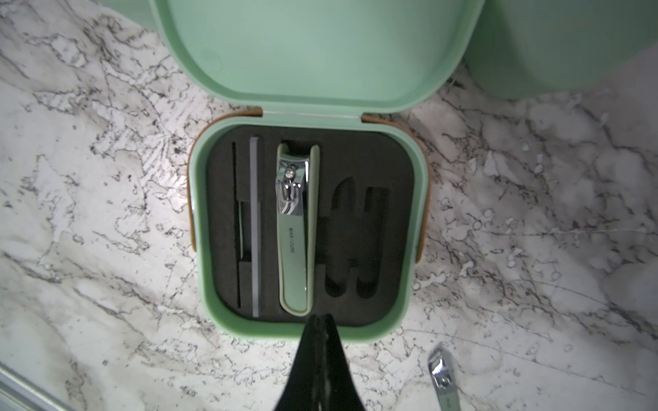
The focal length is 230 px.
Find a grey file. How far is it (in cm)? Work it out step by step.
Pixel: (254, 228)
Edge pixels: (253, 136), (256, 317)
Span in the image = sqrt((256 - 253)^2 + (317 - 136)^2) = 181 px
Actual span ≈ 8.9 cm
Depth = focal length * actual span / span in the image = 230 * 8.9 / 181 = 11.3 cm
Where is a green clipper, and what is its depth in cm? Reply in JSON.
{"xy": [295, 228], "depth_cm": 11.6}
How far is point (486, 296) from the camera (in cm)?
14.2
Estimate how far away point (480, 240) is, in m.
0.13
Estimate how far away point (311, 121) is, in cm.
9.6
